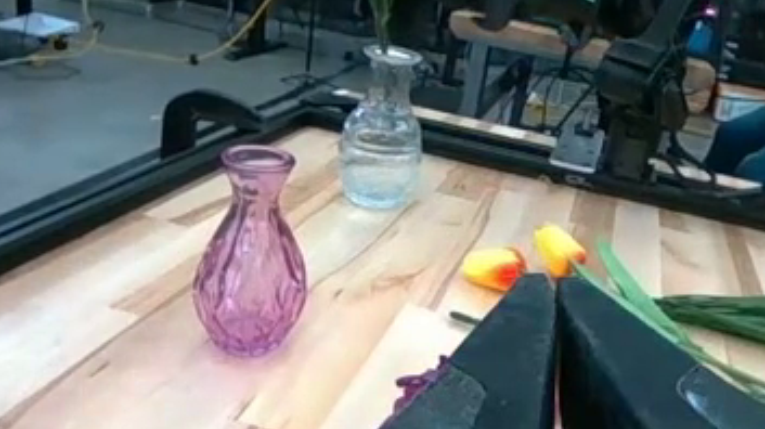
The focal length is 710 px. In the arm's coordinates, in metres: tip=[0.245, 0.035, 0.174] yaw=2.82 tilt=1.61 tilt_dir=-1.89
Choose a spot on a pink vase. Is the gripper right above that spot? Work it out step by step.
Pink vase: at (252, 278)
Going straight down, the gripper lands: below the picture
Error right in the picture ≈ -0.113 m
Error up in the picture ≈ 0.238 m
Picture right, in the arm's axes = (cos(yaw), sin(yaw)) = (cos(2.82), sin(2.82)) = (-0.949, 0.316)
Picture up, in the arm's axes = (-sin(yaw), cos(yaw)) = (-0.316, -0.949)
Move = error right × picture right + error up × picture up = -0.113 × (-0.949, 0.316) + 0.238 × (-0.316, -0.949) = (0.032, -0.262) m
Goal = tip + move = (0.245, 0.035) + (0.032, -0.262) = (0.277, -0.227) m
Length of the move = √(0.032² + (-0.262)²) = 0.264 m
Lined up (within 0.02 m)? 0.264 ≥ 0.02, so no
